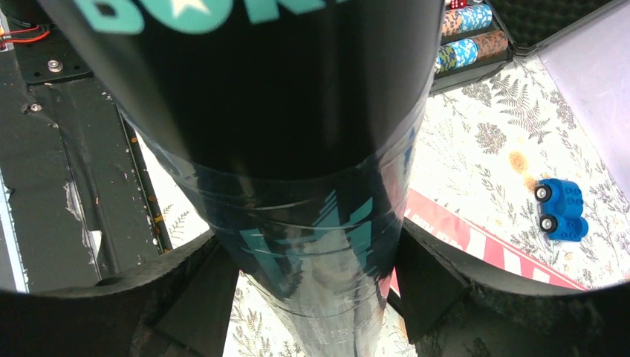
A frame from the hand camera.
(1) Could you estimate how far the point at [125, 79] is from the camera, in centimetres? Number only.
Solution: 5.1
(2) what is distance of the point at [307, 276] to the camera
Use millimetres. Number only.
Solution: 92
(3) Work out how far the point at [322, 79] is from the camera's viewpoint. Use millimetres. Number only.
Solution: 50
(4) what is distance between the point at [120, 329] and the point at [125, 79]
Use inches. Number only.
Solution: 1.7
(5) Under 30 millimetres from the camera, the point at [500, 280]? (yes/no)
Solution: no
